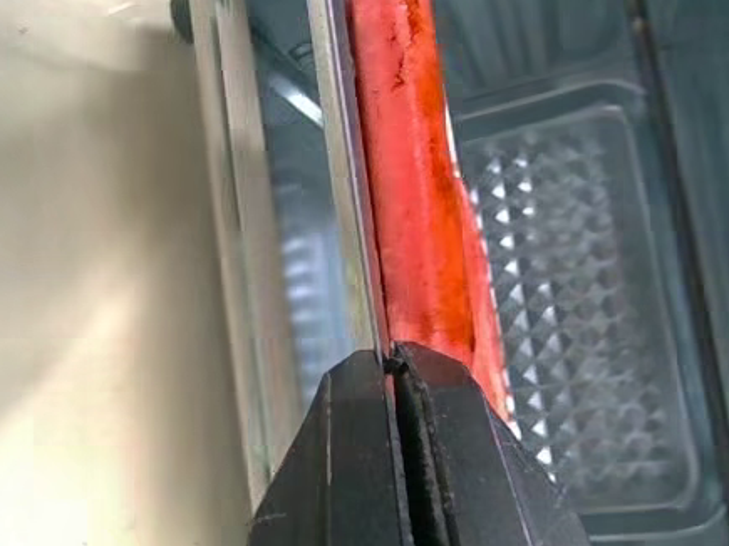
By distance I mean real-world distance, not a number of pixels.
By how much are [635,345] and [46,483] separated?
0.835 feet

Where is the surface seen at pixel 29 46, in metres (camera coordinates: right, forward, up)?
(-0.093, 0.183, 0.063)

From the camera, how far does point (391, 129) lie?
118 millimetres

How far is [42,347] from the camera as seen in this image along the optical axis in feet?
0.542

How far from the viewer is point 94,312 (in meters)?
0.185

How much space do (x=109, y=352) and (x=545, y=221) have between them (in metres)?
0.220

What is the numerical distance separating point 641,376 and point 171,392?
21.2 cm

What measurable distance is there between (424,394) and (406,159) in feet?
0.171

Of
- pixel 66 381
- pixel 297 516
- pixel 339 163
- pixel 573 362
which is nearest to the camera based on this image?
pixel 297 516

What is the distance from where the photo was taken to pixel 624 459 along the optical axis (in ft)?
1.002

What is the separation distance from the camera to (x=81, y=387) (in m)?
0.173

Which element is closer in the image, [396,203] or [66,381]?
[396,203]

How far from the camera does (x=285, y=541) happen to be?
0.060m

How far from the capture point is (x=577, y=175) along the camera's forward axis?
321 millimetres

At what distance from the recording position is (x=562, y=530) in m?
0.062

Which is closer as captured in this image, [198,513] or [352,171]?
[352,171]

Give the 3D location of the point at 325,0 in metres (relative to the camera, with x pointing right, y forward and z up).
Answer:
(-0.007, 0.119, 0.048)

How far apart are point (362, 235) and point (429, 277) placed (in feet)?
0.046

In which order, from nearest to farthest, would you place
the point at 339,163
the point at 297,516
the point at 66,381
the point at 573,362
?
the point at 297,516
the point at 339,163
the point at 66,381
the point at 573,362

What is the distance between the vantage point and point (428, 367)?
0.085 meters

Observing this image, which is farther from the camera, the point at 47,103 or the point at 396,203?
the point at 47,103

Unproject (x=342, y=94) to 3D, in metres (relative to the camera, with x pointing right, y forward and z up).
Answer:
(-0.004, 0.114, 0.030)

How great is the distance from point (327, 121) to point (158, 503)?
12.9 cm
